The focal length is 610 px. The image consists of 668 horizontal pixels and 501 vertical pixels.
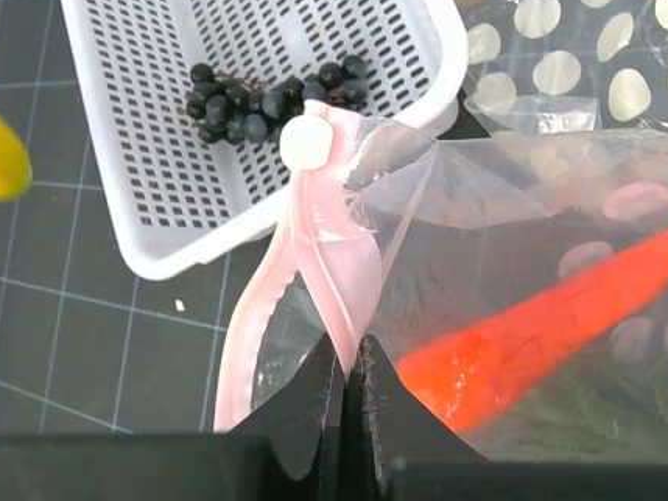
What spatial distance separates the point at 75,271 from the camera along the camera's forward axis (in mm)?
606

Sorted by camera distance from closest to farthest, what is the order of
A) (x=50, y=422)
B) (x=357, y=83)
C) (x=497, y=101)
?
(x=497, y=101) < (x=357, y=83) < (x=50, y=422)

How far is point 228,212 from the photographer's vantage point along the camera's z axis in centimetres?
48.6

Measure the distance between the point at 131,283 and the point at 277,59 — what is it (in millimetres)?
240

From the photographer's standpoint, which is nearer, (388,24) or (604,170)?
(604,170)

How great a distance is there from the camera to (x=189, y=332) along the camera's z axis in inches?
20.41

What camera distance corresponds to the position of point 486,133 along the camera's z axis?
0.402 m

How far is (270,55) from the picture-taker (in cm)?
50.3

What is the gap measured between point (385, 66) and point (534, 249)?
0.714 feet

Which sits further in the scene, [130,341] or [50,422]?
[50,422]

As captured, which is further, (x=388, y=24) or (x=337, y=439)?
(x=388, y=24)

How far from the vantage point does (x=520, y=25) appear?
15.53 inches

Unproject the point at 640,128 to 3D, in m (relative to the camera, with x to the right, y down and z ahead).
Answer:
(0.174, -0.069, 0.339)

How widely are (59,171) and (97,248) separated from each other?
0.106 metres

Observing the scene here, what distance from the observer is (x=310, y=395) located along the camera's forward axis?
10.0 centimetres

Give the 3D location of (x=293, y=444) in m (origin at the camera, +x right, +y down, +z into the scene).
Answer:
(-0.005, 0.026, 0.079)

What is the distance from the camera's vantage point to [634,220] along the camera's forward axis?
305mm

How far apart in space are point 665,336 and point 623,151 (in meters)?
0.101

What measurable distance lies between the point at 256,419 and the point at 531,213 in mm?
225

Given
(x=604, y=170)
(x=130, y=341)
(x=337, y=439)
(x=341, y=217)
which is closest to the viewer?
(x=337, y=439)

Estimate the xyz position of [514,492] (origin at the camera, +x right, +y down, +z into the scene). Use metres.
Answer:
(0.010, 0.013, 0.032)

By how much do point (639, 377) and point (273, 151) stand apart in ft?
1.025

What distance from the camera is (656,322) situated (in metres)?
0.296
